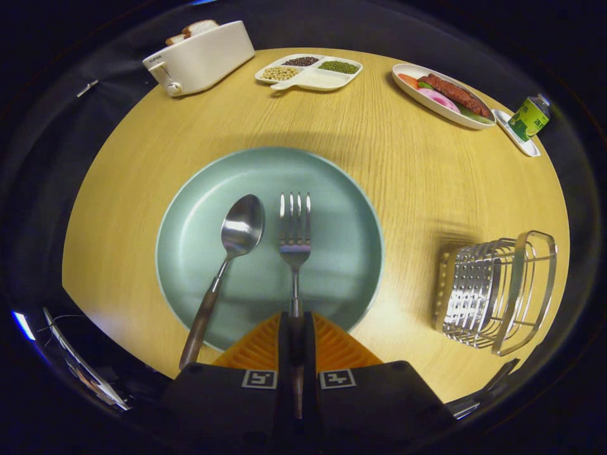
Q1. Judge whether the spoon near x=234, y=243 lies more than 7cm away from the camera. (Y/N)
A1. Y

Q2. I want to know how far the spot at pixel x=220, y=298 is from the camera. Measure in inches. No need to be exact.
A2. 7in

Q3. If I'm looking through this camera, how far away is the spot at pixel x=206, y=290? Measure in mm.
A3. 169mm

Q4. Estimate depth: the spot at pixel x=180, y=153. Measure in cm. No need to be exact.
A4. 23cm

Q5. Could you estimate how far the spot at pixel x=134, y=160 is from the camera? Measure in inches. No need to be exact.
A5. 9in

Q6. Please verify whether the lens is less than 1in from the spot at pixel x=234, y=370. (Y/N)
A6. N

